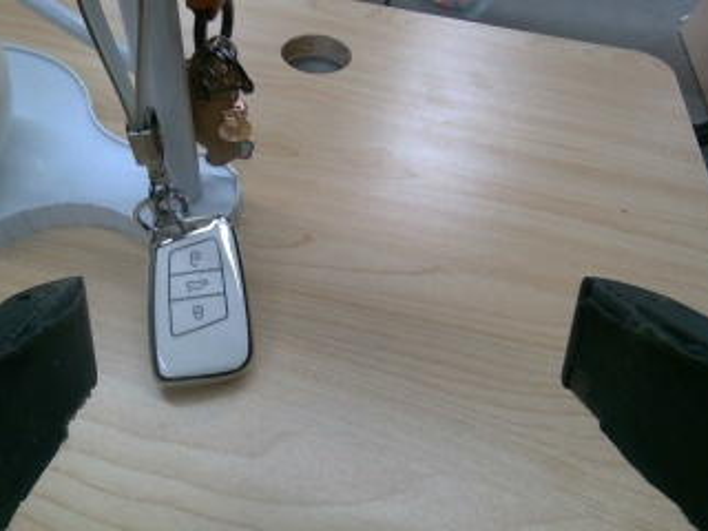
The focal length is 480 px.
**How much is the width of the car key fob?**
The car key fob: about 36mm.

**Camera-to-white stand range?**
The camera is 238mm from the white stand.

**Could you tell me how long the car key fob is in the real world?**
Best guess, 65mm.

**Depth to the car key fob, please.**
It's about 186mm away.

